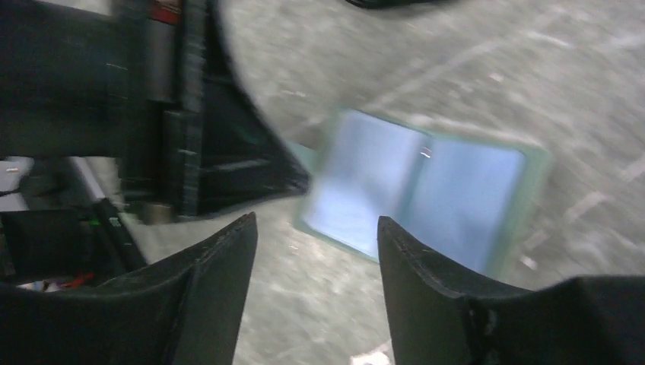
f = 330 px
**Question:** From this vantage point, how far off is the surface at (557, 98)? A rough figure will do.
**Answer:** Somewhere near 218 mm.

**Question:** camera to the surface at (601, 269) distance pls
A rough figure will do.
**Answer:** 207 mm or so.

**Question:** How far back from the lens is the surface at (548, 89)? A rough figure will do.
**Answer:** About 220 mm.

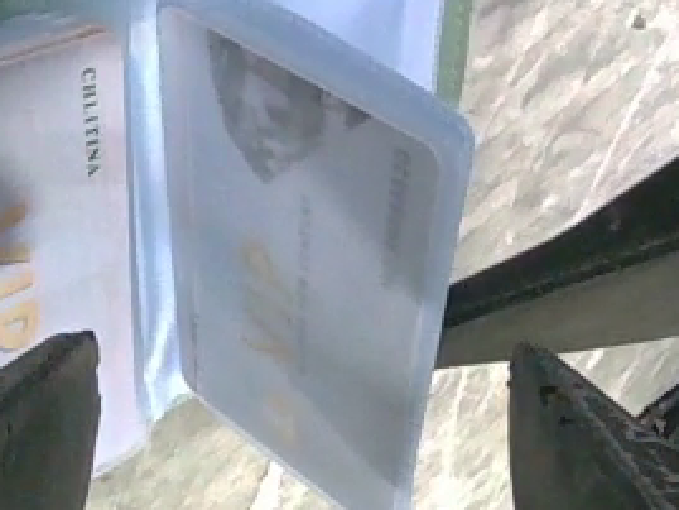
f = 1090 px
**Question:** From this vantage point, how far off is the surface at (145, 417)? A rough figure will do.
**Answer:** Somewhere near 214 mm.

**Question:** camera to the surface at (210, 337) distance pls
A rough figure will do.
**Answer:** 196 mm or so.

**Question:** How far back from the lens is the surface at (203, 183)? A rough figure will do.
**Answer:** About 174 mm.

